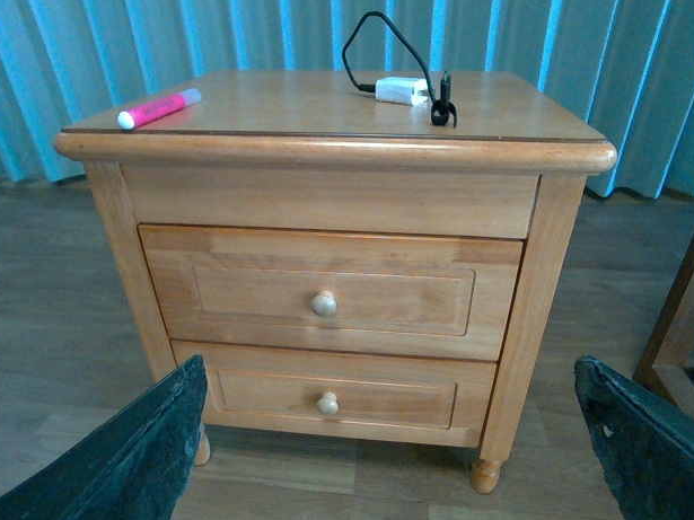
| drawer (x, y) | (322, 289) |
